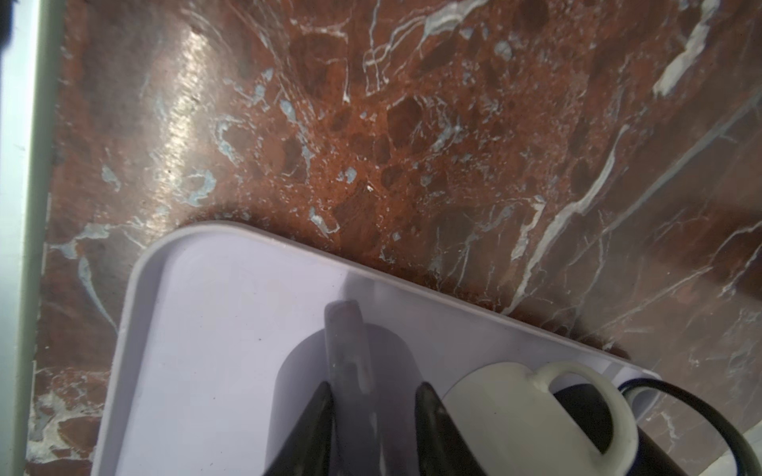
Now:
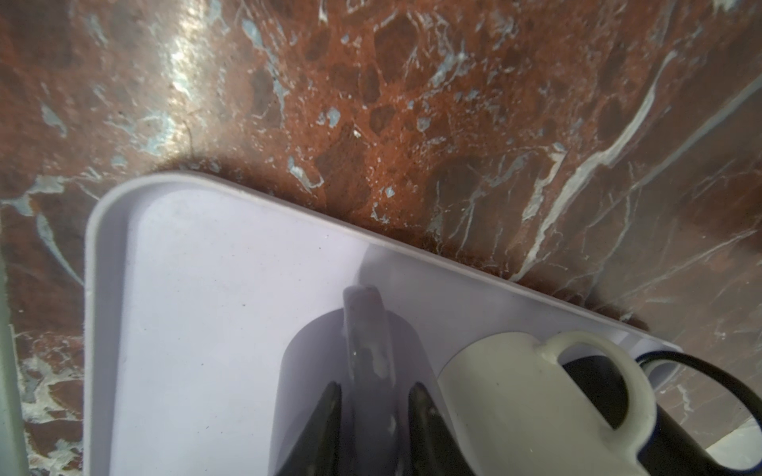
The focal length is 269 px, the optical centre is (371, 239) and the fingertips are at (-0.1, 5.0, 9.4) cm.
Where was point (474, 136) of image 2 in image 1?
[468, 190]
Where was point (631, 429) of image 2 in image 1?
[617, 453]
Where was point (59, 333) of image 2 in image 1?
[80, 369]
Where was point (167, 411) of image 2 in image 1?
[173, 448]
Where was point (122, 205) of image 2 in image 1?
[164, 251]
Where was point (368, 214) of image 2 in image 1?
[377, 255]
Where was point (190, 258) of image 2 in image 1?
[215, 296]
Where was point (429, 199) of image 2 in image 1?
[430, 242]
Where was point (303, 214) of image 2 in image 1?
[318, 256]
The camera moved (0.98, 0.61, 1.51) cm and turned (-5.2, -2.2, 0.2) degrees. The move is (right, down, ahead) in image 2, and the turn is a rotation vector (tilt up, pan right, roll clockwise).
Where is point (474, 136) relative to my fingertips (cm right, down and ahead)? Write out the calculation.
In image 1: (468, 190)
Lens distortion: small, but non-square pixels can throw off triangulation
Estimated depth: about 11.7 cm
Right of the camera: about 4.5 cm
Down from the camera: about -4.2 cm
Offset = (right, down, depth) - fingertips = (4.5, -4.2, 11.7) - (-0.1, 5.0, 9.4) = (4.6, -9.2, 2.3) cm
Between the fingers? no
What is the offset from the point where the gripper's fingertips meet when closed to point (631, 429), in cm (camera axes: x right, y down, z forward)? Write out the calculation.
In image 1: (617, 453)
Lens distortion: small, but non-square pixels can throw off triangulation
Estimated depth: about 11.9 cm
Right of the camera: about 11.6 cm
Down from the camera: about 7.9 cm
Offset = (right, down, depth) - fingertips = (11.6, 7.9, 11.9) - (-0.1, 5.0, 9.4) = (11.7, 2.9, 2.5) cm
Between the fingers? no
